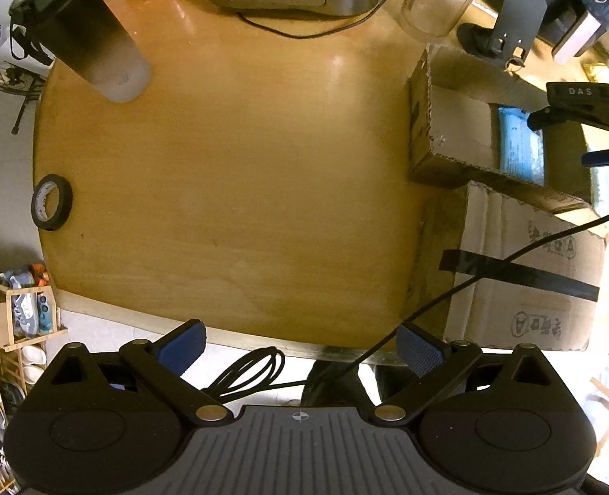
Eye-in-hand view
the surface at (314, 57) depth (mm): 305
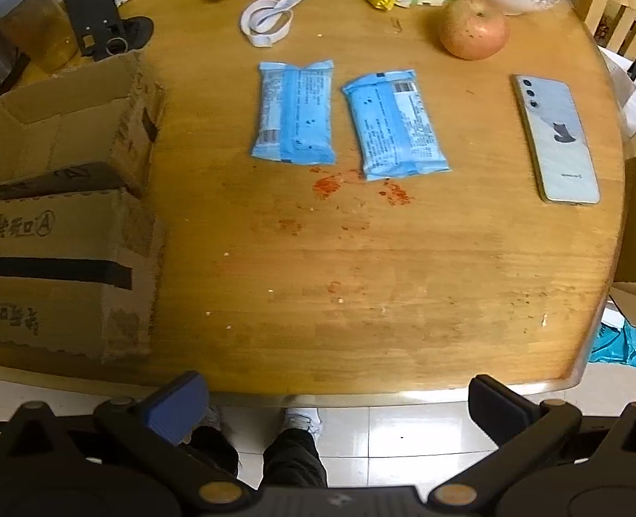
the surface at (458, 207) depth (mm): 356
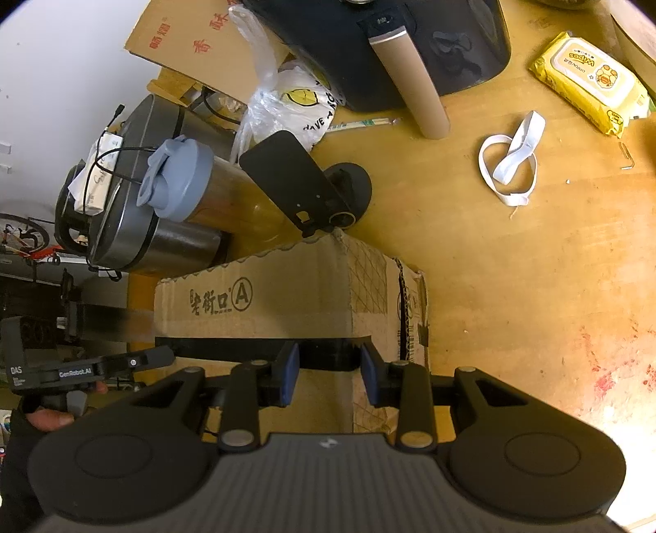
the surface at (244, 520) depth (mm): 34
